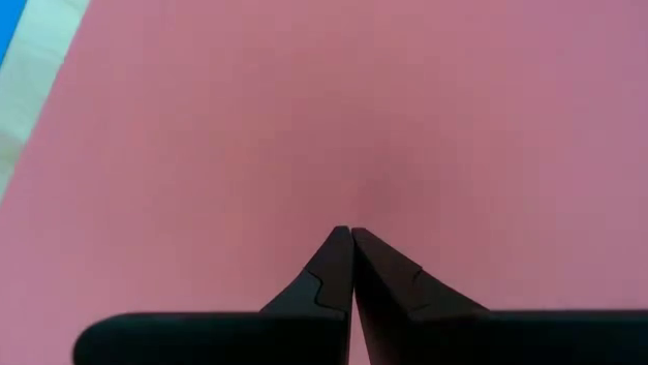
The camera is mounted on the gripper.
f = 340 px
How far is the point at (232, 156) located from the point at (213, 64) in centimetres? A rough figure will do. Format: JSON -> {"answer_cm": 3}
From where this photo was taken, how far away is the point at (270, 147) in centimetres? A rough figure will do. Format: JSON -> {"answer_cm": 11}
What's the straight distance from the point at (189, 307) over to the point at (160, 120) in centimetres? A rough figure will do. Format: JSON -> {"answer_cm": 7}
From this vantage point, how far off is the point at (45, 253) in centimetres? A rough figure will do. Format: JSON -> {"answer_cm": 12}
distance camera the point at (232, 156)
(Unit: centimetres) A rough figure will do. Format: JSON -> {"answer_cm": 11}
